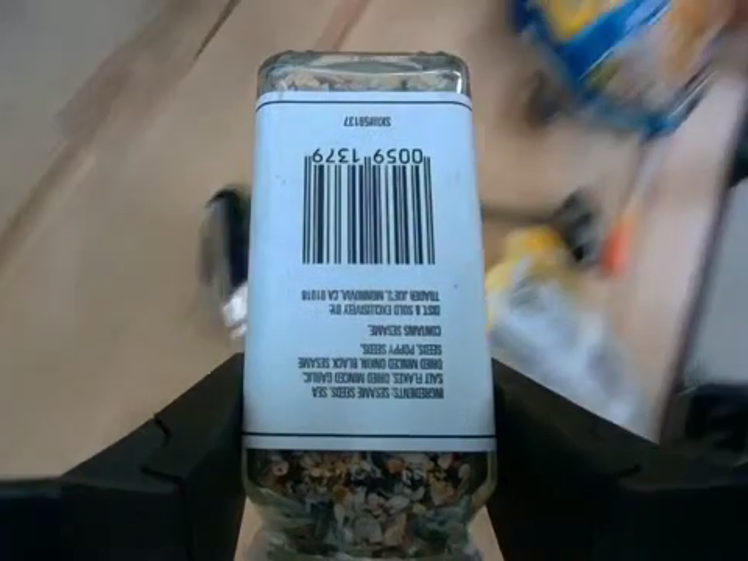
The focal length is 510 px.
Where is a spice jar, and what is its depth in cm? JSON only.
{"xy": [370, 384], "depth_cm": 8.0}
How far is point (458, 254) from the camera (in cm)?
8.5
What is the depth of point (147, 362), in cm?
17.2
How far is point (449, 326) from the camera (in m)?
0.083
